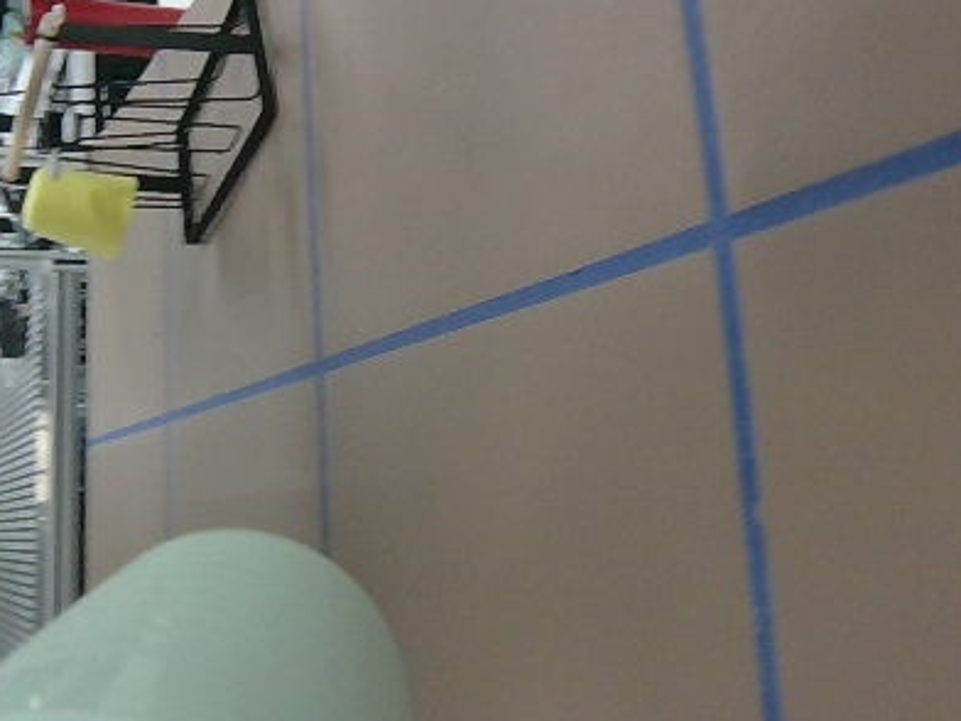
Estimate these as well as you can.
Looking at the picture, what's the actual width of the yellow cup at column 74, row 207? Measure in centimeters.
8.7 cm
Ranking the yellow cup at column 74, row 207 and the green cup at column 216, row 697 by distance from the camera, which comes out farther?
the yellow cup
